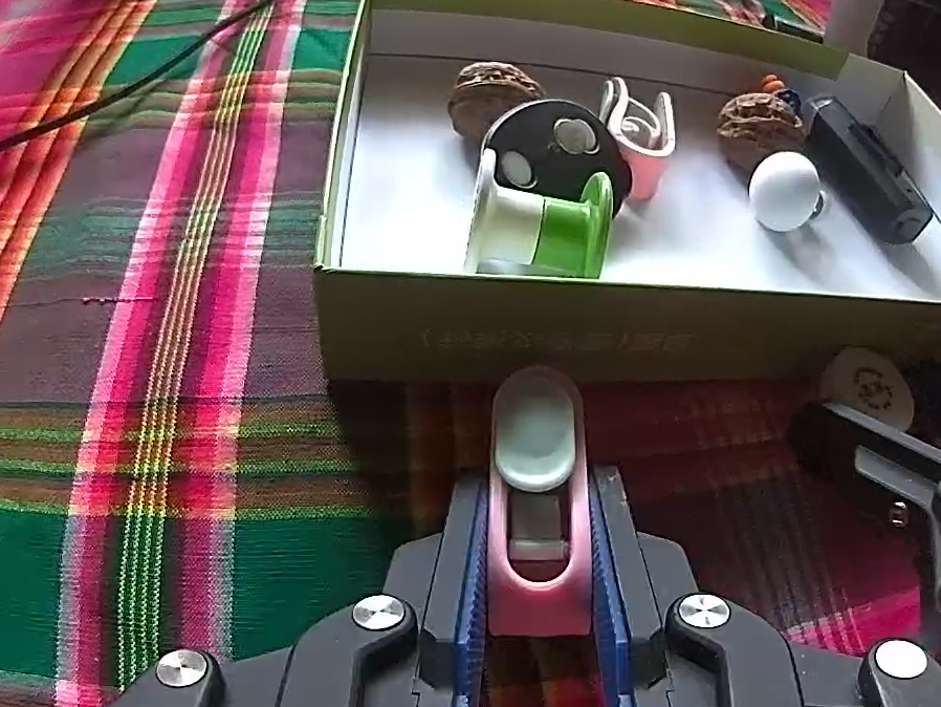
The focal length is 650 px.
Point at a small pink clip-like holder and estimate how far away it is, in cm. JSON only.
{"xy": [523, 606], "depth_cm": 9.9}
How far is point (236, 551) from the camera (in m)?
0.111
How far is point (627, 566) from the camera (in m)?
0.088
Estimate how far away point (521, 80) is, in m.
0.187
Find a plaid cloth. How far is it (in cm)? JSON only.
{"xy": [22, 431], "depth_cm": 11.3}
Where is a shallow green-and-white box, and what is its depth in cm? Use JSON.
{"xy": [698, 288], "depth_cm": 12.6}
